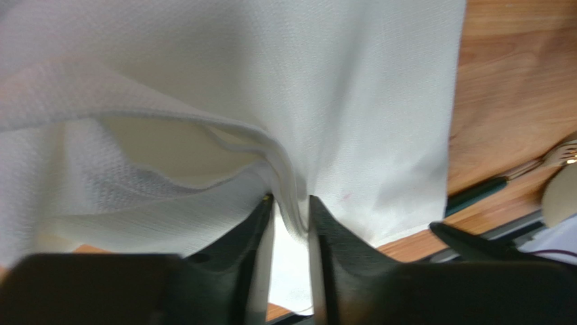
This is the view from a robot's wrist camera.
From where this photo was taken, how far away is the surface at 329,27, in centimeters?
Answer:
Roughly 9.8 centimeters.
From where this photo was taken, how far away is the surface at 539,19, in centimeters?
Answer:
Roughly 14.3 centimeters.
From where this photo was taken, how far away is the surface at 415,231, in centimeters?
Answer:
Roughly 25.5 centimeters.
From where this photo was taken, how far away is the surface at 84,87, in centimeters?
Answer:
Roughly 7.8 centimeters.
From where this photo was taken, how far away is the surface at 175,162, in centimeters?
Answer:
Roughly 10.9 centimeters.
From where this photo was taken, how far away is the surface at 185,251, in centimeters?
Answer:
Roughly 14.1 centimeters.
